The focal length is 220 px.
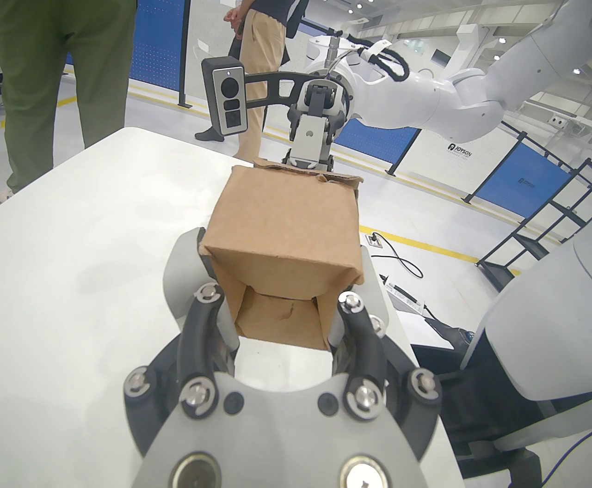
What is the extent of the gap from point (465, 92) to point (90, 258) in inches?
23.03

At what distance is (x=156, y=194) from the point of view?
376 mm

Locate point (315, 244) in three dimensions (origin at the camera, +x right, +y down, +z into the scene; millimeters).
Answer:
(15, -2, 105)

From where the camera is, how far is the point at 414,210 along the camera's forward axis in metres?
2.492

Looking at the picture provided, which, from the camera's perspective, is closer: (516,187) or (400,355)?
(400,355)

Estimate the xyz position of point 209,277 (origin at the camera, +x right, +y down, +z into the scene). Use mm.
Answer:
(-33, 13, 99)

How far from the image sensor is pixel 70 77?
233.8 centimetres

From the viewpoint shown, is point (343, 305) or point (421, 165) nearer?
point (343, 305)

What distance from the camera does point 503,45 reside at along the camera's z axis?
3.354 metres

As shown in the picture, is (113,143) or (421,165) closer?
(113,143)

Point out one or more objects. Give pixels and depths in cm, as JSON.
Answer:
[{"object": "carton", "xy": [286, 222], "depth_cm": 11.1}]

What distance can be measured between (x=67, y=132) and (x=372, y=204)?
8.751ft

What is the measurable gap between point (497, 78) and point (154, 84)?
10.771ft

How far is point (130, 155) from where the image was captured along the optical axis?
1.417 ft

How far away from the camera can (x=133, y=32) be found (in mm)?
637

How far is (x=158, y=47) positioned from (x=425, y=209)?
3509 millimetres

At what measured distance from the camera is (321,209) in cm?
11.6

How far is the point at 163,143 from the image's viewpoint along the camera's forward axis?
512 millimetres
